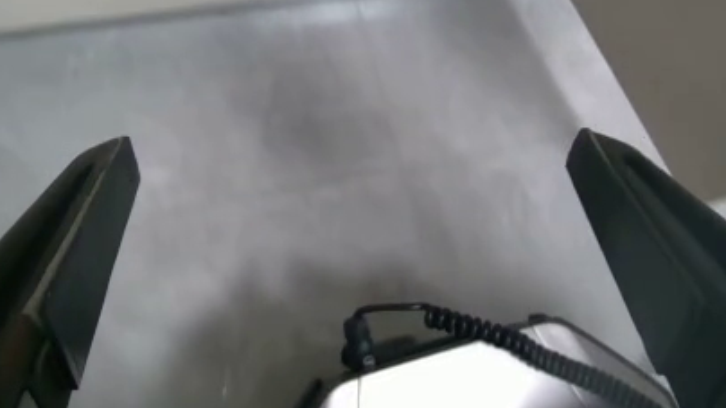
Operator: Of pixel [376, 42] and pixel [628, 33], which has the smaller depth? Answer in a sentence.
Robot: Pixel [628, 33] is nearer.
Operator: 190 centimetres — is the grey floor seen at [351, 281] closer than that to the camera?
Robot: yes
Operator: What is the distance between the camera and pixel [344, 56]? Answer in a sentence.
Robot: The camera is 84.7 centimetres from pixel [344, 56].
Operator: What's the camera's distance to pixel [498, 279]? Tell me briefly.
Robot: About 84.3 centimetres from the camera.
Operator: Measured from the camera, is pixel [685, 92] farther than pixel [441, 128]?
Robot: no
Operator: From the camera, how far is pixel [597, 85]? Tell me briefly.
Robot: About 94.6 centimetres.
